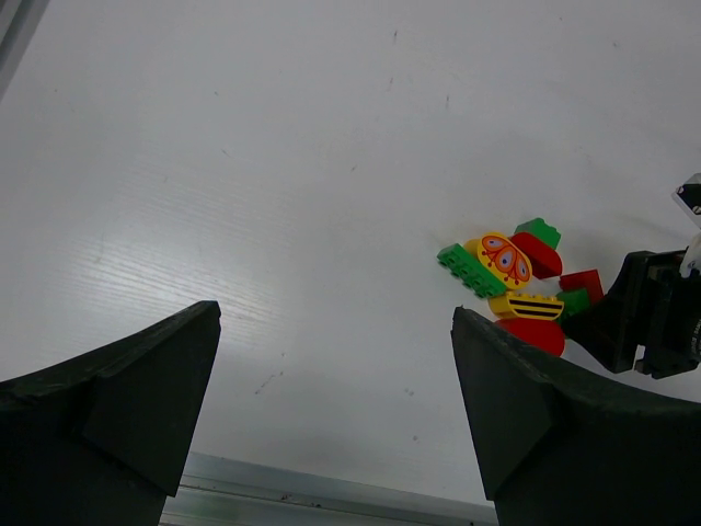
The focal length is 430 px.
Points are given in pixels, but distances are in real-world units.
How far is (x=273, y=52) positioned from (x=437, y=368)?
1.095 ft

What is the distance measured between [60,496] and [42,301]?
0.310 meters

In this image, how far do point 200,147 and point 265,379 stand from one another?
20.6 centimetres

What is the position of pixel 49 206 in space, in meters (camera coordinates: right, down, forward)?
(-0.235, -0.047, 0.333)

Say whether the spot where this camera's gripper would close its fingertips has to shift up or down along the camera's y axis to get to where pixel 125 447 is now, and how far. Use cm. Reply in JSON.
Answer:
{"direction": "down", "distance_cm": 2.2}

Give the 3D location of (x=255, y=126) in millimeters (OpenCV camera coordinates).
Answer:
(-85, -127, 387)

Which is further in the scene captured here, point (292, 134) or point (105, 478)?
point (292, 134)

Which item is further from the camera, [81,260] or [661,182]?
[661,182]

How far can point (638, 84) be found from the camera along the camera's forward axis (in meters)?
0.526

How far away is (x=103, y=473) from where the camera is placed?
3.24 inches

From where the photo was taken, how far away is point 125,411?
0.090m

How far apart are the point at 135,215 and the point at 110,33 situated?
0.536ft

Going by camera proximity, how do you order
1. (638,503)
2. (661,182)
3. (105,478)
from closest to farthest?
(638,503), (105,478), (661,182)

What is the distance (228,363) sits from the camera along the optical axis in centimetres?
34.9

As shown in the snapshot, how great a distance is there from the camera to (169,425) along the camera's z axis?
4.37 inches

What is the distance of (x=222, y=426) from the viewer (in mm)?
341

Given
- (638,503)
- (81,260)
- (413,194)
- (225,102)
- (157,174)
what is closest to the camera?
(638,503)

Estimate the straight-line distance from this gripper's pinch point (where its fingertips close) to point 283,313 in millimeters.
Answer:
224

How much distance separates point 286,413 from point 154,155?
0.796 ft

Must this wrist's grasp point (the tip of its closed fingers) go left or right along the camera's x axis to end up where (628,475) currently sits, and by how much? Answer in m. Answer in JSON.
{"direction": "right", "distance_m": 0.044}

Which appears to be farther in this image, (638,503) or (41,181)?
(41,181)

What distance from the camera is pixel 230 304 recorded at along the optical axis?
0.357 metres

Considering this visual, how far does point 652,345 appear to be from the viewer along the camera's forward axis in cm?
32.5

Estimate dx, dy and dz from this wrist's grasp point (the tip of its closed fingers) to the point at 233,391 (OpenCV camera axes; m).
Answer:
(-0.088, 0.084, 0.198)

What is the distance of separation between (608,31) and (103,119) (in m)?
0.579

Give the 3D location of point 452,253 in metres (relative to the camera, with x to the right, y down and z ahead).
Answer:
(0.093, -0.012, 0.390)

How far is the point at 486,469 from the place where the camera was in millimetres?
110
